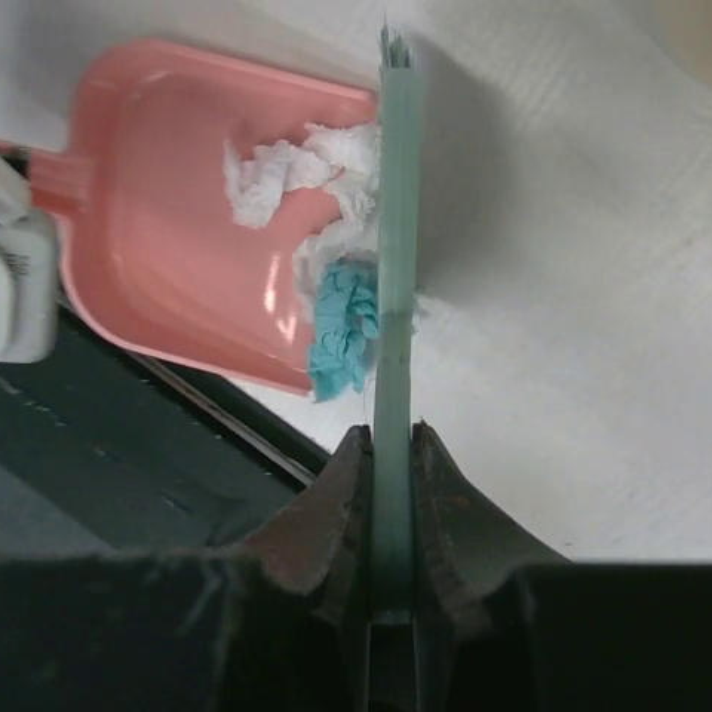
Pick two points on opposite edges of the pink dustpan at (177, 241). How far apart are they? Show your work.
Actual size ≈ 14.7 cm
Endpoints: (150, 355), (223, 56)
Size in pixels = √((223 − 150)² + (355 − 56)²) = 308 px
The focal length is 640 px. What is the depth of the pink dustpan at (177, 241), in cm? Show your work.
Depth = focal length × actual size / size in pixels = 640 × 14.7 / 308 = 30.5 cm
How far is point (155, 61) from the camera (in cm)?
28.9
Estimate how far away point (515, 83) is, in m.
0.254
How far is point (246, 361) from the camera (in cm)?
33.7
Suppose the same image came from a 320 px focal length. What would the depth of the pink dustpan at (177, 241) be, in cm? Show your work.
Depth = focal length × actual size / size in pixels = 320 × 14.7 / 308 = 15.3 cm
